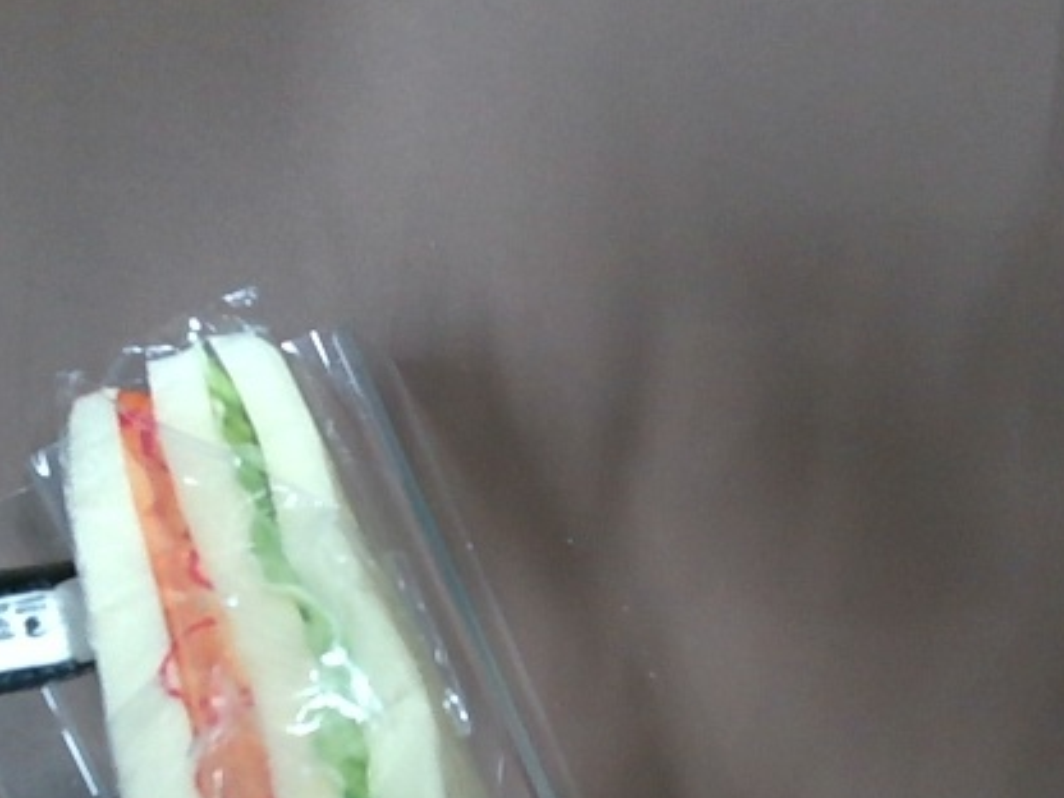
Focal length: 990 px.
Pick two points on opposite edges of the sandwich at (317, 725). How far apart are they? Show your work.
Actual size ≈ 5.3 cm
Endpoints: (116, 759), (444, 705)
Apparent size = √((444 - 116)² + (759 - 705)²) = 332 px
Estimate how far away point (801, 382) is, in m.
0.368
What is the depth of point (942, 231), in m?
0.361
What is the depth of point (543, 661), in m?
0.383
